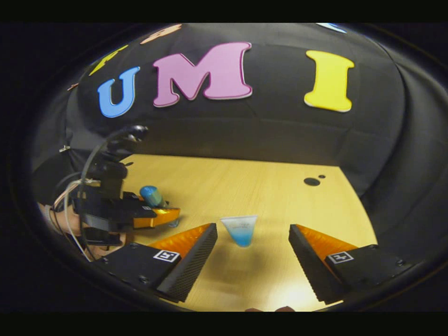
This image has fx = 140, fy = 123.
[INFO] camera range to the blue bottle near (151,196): 0.239 meters
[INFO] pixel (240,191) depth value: 0.384 meters
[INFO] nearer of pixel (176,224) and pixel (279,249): pixel (279,249)
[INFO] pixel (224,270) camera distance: 0.179 meters
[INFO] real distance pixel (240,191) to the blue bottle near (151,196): 0.237 meters
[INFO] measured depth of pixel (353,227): 0.197 meters
